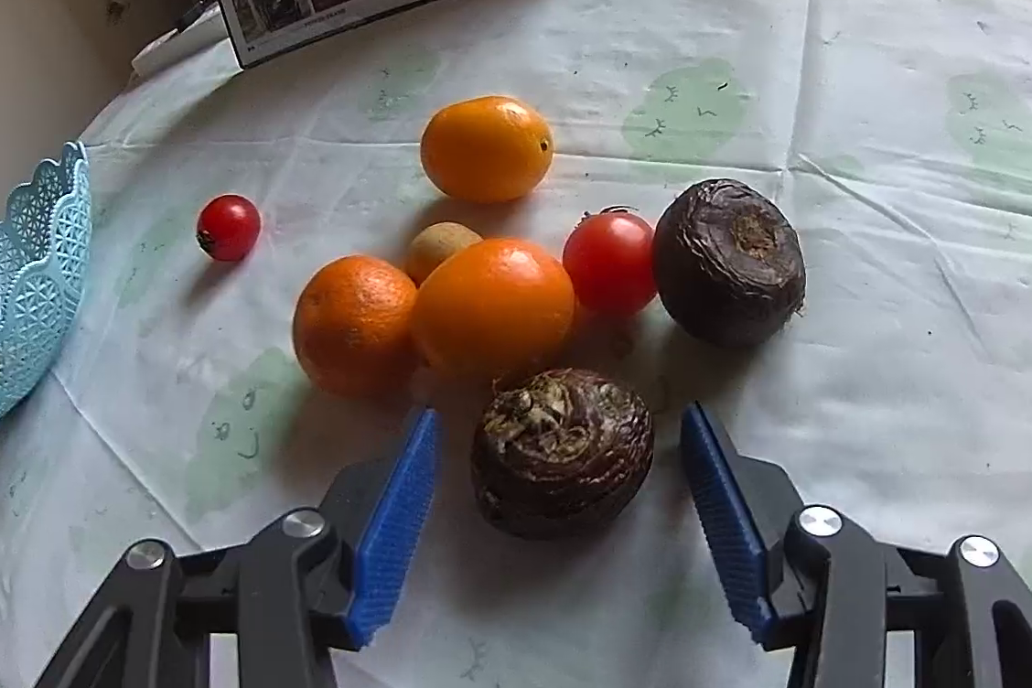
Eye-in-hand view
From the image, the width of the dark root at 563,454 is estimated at 3.8 cm.
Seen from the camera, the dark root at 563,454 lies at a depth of 10.7 cm.
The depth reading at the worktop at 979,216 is 13.8 cm.
